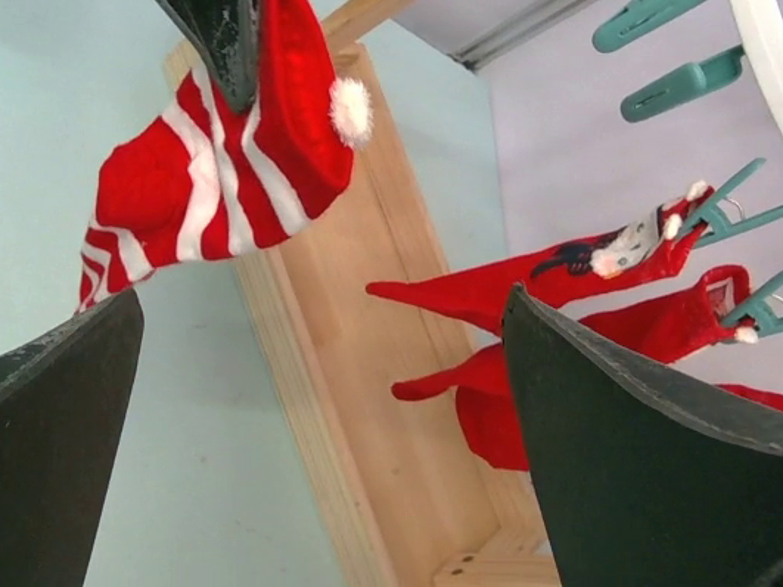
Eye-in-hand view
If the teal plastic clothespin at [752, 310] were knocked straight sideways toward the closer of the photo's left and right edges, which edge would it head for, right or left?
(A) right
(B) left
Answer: A
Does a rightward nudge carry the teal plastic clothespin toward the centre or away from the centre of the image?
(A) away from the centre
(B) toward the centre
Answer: A
